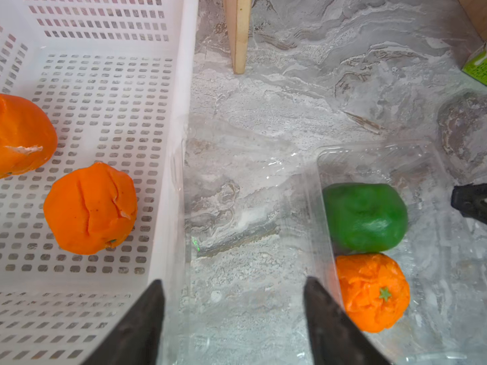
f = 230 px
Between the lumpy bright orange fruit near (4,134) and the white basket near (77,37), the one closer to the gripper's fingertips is the lumpy bright orange fruit.
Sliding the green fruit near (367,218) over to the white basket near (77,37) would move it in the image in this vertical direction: up.
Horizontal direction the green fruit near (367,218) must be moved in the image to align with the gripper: left.
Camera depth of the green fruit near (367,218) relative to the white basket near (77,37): closer.
